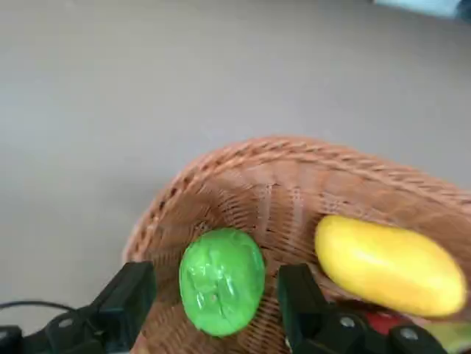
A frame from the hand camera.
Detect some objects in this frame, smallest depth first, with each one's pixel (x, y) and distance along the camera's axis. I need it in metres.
light green vegetable: [222, 273]; 0.204 m
yellow mango: [398, 269]; 0.208 m
red fruit: [382, 323]; 0.211 m
brown wicker basket: [277, 190]; 0.266 m

